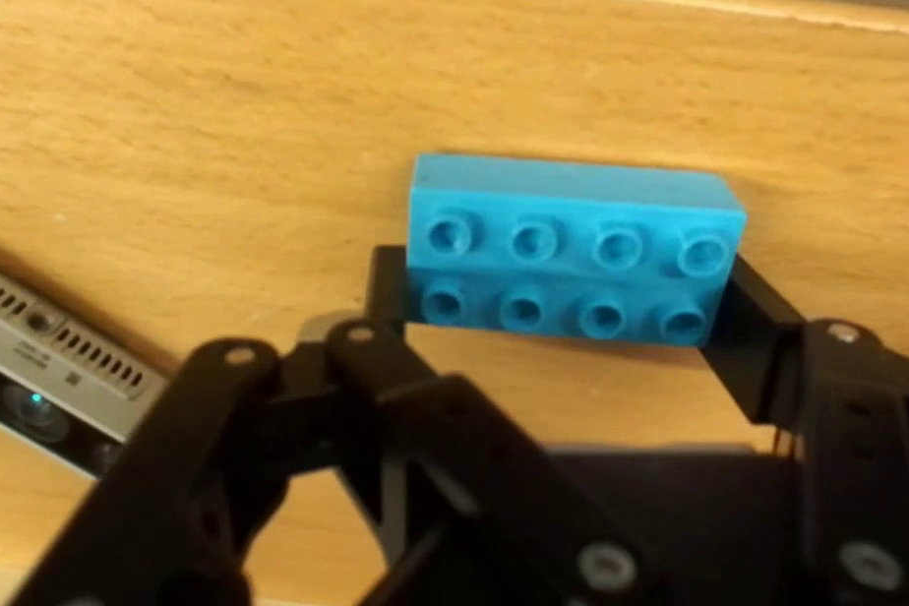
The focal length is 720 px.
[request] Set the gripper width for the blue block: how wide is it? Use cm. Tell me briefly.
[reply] 3.8 centimetres wide.
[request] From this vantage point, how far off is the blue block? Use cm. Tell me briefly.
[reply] Somewhere near 14.8 centimetres.
